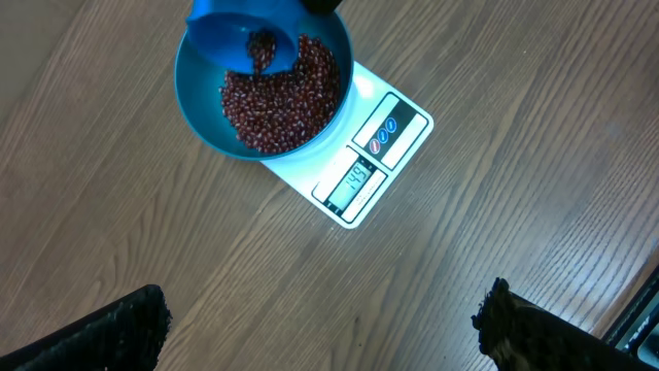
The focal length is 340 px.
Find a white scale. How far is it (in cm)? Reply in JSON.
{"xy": [342, 171], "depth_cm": 36.5}
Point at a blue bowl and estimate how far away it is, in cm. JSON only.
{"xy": [198, 73], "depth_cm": 33.3}
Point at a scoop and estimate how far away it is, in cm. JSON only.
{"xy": [222, 21], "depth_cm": 25.8}
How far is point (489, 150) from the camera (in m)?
0.361
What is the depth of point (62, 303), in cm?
42.6
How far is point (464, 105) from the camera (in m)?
0.368
